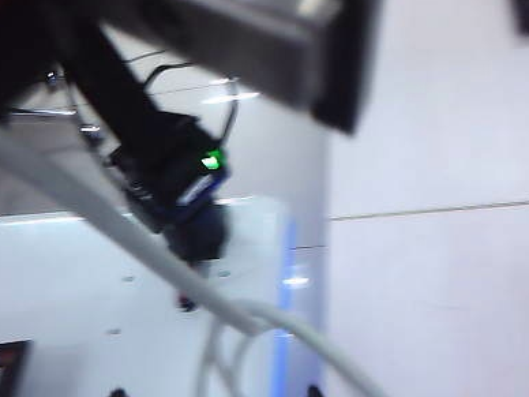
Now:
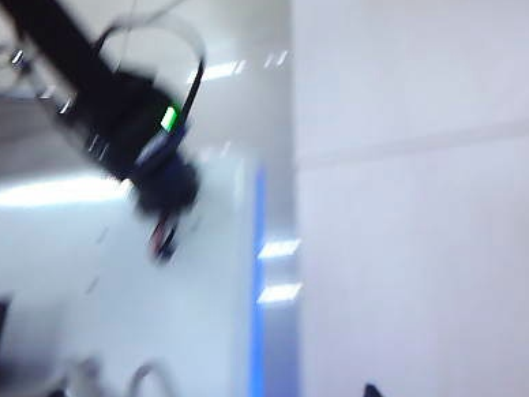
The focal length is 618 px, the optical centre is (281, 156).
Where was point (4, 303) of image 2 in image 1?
[26, 341]
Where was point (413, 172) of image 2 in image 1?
[448, 238]
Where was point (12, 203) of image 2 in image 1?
[42, 239]
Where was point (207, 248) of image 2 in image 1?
[232, 301]
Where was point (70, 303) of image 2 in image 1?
[90, 347]
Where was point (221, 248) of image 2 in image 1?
[246, 302]
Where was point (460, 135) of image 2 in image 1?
[498, 203]
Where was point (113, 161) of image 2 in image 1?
[145, 210]
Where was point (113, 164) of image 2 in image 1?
[144, 212]
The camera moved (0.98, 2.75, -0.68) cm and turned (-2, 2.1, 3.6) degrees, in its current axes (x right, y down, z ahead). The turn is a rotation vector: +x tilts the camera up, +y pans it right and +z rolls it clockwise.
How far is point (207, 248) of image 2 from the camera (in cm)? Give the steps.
Match in image 1: (232, 301)
Lens distortion: small
Corrected for the turn = (232, 301) rotated by (2, -2.1, -3.6) degrees = (218, 282)
Shift in y = 282 − 248 = 34 px
Pixels from centre = 282 − 156 = 126 px
Depth = (focal length × move down − pixels from centre × move ahead) / shift = (618 × 2.75 − 126 × (-0.68)) / 34 = (1699.5 − (-85.68)) / 34 = 1785.18 / 34 = 52.5 cm
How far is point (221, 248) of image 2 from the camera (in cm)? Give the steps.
Match in image 1: (246, 302)
Lens distortion: small
Corrected for the turn = (246, 302) rotated by (2, -2.1, -3.6) degrees = (232, 282)
Shift in y = 282 − 248 = 34 px
Pixels from centre = 282 − 156 = 126 px
Depth = (focal length × move down − pixels from centre × move ahead) / shift = (618 × 2.75 − 126 × (-0.68)) / 34 = (1699.5 − (-85.68)) / 34 = 1785.18 / 34 = 52.5 cm
